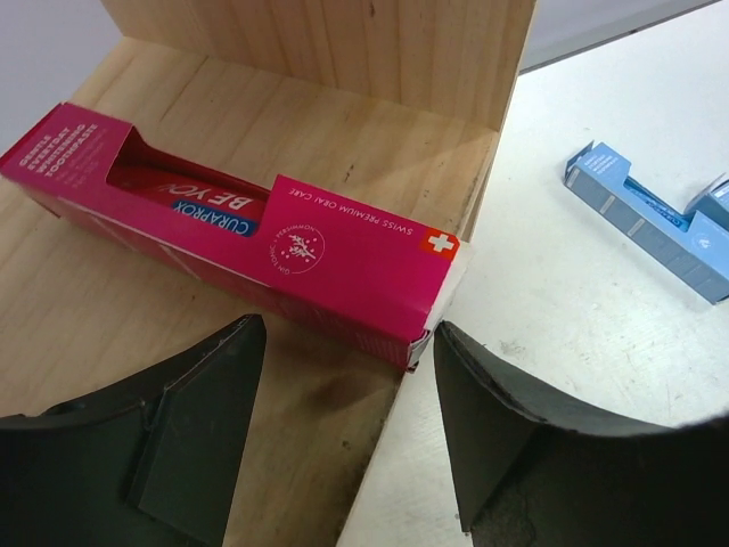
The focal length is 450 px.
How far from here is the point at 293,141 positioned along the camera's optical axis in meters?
0.192

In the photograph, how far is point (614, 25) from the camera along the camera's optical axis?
1.642 ft

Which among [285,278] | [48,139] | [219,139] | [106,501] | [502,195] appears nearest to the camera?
[106,501]

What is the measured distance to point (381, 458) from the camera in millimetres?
339

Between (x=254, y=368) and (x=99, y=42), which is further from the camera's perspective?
(x=99, y=42)

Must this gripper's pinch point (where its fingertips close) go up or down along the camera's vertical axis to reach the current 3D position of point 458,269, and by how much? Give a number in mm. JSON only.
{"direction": "up", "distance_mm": 20}

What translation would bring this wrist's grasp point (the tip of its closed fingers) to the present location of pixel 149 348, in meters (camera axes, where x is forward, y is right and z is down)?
(0.011, -0.071, 0.008)

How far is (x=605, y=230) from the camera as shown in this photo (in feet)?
1.299

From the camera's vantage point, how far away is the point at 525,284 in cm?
38.3

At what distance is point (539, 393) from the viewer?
8.5 centimetres

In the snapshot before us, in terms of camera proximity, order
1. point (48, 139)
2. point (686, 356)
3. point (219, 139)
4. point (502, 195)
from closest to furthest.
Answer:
point (48, 139) < point (219, 139) < point (686, 356) < point (502, 195)

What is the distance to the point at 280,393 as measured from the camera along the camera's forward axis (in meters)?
0.150

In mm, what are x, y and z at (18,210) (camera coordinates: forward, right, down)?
(191, -148, -29)

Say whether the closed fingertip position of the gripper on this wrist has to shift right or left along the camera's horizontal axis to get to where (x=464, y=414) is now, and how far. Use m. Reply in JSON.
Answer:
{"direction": "right", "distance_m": 0.029}

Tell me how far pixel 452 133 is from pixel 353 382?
10.9 cm

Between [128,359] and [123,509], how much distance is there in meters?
0.104

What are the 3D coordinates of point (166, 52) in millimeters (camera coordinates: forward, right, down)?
(223, -98, -113)

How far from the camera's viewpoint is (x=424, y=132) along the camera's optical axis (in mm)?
188

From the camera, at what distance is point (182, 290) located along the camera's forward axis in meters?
0.168

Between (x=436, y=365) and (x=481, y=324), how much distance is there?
0.240 meters

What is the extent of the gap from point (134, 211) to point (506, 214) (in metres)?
0.341

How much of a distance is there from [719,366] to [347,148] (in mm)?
343

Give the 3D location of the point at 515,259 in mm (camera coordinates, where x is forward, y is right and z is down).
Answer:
(393, 135, -17)

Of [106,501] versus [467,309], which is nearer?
[106,501]

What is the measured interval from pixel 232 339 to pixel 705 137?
49.8 centimetres

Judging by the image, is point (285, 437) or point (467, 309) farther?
point (467, 309)

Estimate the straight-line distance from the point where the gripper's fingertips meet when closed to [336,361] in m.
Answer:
0.012
